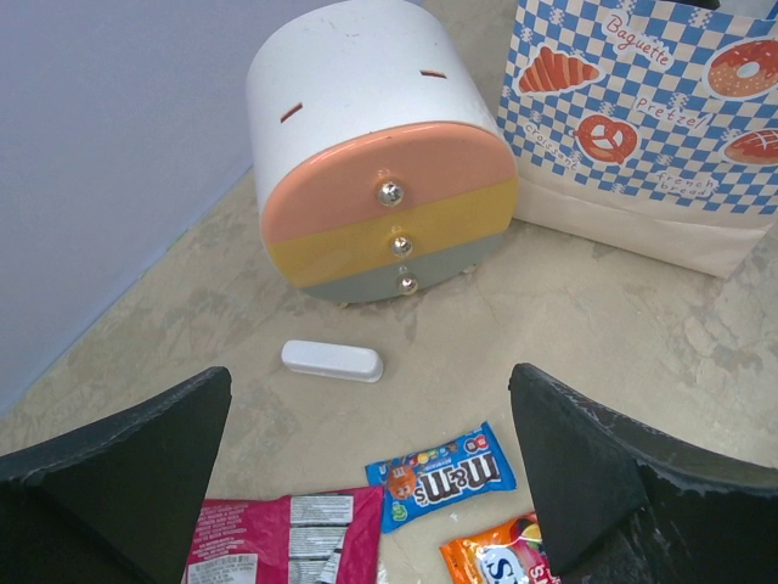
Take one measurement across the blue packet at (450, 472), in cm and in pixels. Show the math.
Actual span: about 12.0 cm
Edges: (384, 495), (503, 454)
Span in pixels = sqrt((503 - 384)^2 + (495 - 454)^2) = 126 px
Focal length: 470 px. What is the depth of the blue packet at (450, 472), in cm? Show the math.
Depth = focal length * actual span / span in pixels = 470 * 12.0 / 126 = 44.8 cm
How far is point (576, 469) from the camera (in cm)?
9.6
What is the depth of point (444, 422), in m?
0.488
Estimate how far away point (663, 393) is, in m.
0.477
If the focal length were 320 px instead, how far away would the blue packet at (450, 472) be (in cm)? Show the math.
Depth = focal length * actual span / span in pixels = 320 * 12.0 / 126 = 30.5 cm
